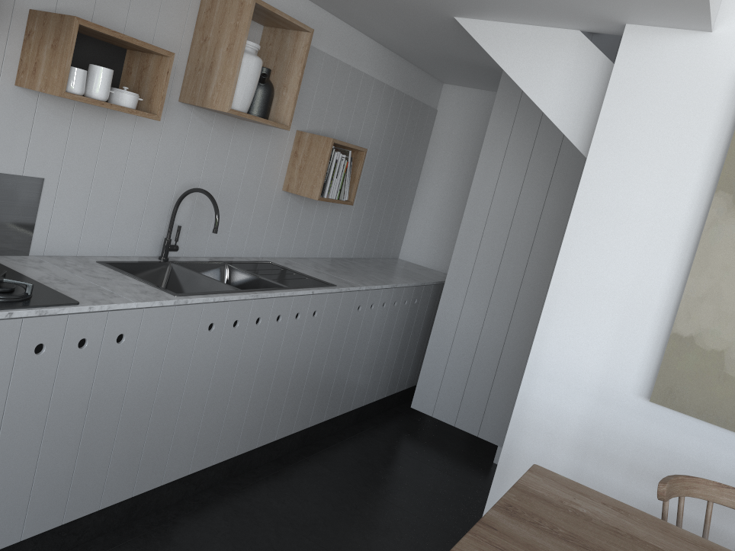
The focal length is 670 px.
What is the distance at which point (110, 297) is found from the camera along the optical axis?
7.24 feet

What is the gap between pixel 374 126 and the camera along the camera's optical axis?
4415 millimetres

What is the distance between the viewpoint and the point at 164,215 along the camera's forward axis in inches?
118

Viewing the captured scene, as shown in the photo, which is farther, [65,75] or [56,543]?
[56,543]

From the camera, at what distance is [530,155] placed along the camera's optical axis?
13.1 feet

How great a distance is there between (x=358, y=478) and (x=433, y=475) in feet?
1.61

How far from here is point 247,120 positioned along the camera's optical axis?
320cm

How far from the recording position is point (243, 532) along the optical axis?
8.91ft

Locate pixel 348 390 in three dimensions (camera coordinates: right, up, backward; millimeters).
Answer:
(-111, -655, -3893)

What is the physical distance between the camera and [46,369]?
199 cm

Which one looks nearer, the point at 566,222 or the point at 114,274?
the point at 114,274

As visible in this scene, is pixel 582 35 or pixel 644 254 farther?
pixel 582 35

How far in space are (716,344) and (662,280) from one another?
285 mm

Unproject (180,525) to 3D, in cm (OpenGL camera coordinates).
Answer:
(-72, -97, -264)

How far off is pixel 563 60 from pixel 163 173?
1.80 metres

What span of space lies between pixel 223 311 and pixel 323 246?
5.58 ft

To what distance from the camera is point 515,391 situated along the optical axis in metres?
4.07

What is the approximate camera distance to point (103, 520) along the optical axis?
2427 millimetres

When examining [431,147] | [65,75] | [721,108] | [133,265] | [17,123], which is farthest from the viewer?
[431,147]

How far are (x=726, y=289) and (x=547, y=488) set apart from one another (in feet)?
4.07

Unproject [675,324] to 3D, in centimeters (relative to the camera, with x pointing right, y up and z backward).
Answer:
(111, -17, -251)

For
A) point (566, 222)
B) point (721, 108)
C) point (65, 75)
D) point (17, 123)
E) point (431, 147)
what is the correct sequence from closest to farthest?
point (65, 75)
point (17, 123)
point (721, 108)
point (566, 222)
point (431, 147)

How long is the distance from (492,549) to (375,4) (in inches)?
104
